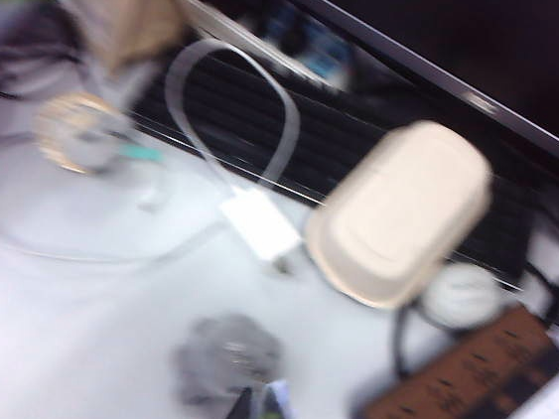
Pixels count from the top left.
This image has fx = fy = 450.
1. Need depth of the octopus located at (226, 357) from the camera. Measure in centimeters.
33.1cm
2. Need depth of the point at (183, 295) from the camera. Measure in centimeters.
40.8cm
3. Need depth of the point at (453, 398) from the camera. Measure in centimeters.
35.4cm
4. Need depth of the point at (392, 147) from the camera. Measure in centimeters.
41.1cm
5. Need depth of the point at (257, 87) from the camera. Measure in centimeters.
48.9cm
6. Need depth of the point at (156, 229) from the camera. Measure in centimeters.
43.6cm
